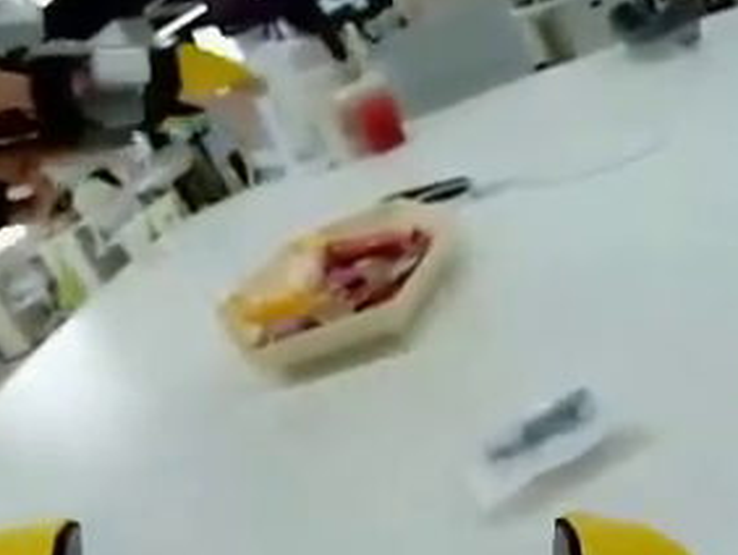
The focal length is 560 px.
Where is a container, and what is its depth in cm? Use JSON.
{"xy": [349, 331], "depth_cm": 35.7}
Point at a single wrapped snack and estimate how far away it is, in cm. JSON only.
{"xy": [537, 438], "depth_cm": 21.5}
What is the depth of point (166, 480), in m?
0.341
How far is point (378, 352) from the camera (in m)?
0.364
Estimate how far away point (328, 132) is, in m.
0.939
